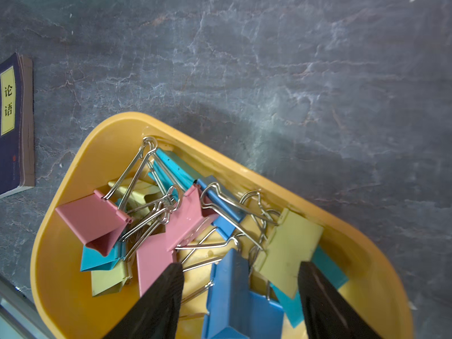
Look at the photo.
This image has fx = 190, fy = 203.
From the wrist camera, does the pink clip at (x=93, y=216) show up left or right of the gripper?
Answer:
Left
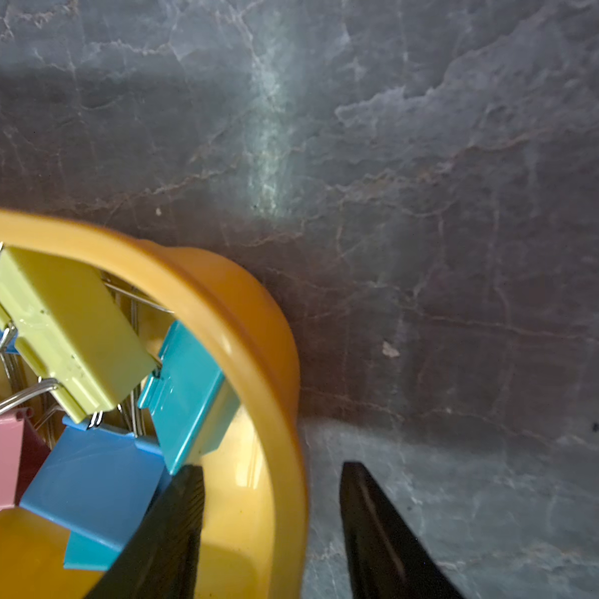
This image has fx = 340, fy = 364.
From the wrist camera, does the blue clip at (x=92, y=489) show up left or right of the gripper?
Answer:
Left
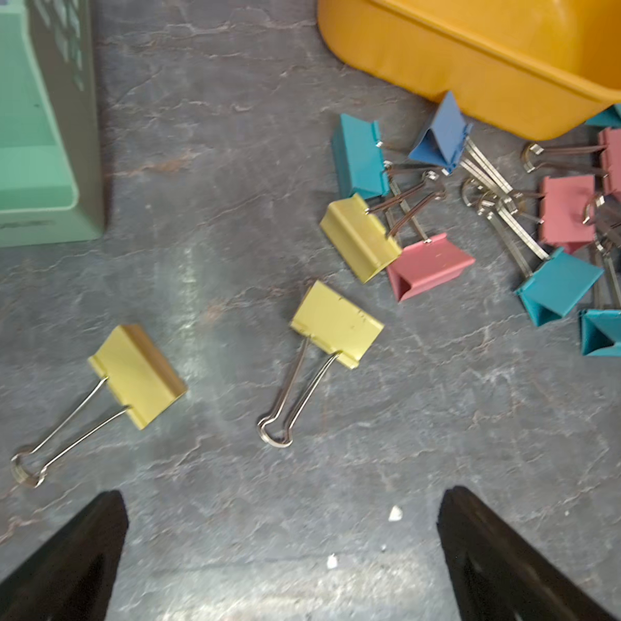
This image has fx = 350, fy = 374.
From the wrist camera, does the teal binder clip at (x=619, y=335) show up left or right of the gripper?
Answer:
Right
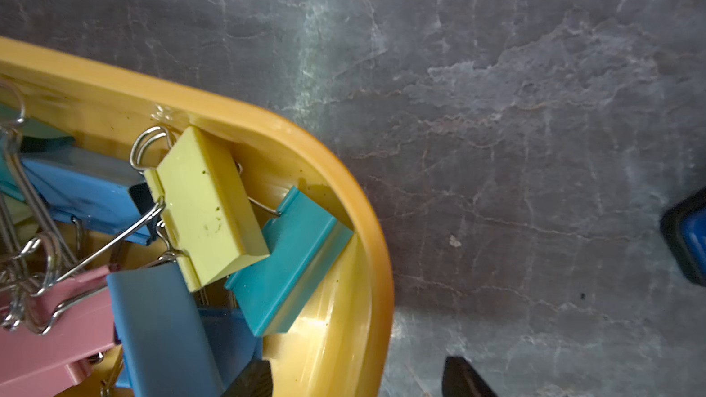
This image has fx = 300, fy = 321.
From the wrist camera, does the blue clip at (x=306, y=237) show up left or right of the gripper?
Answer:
Left
